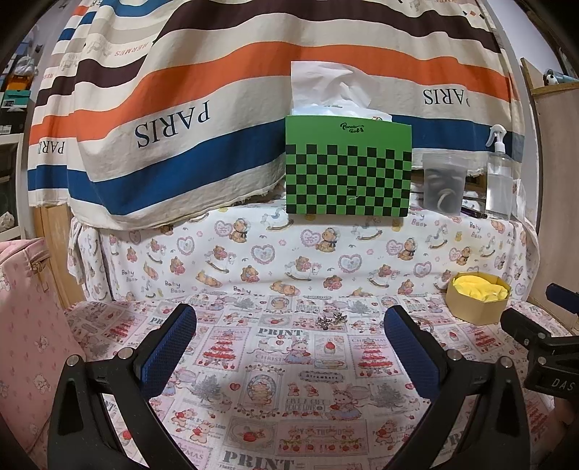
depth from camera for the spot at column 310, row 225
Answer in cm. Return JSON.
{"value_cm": 32}
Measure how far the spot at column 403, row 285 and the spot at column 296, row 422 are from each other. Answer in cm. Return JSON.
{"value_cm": 29}
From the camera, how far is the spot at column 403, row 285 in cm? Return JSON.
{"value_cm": 34}
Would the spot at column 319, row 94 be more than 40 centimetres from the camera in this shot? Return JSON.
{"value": false}
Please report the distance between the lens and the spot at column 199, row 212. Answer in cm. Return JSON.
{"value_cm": 33}
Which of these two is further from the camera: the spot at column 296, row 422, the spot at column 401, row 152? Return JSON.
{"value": "spot at column 401, row 152"}
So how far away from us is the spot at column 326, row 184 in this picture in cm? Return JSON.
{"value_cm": 28}
